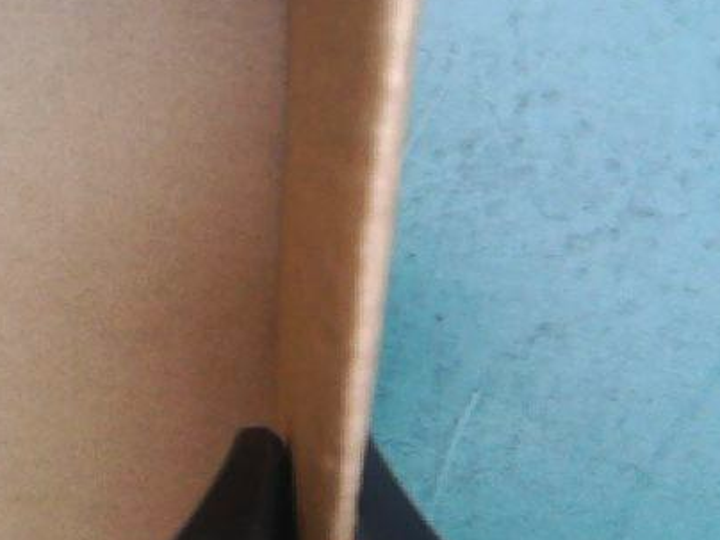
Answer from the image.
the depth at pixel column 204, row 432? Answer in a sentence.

I'd estimate 7.1 inches.

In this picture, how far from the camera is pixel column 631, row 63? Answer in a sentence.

I'd estimate 7.2 inches.

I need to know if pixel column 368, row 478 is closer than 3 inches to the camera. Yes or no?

No

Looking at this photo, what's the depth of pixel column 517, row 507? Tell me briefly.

Close to 7.7 inches.

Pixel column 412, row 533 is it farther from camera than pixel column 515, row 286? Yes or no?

No

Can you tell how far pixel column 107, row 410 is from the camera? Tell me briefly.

Roughly 7.0 inches.

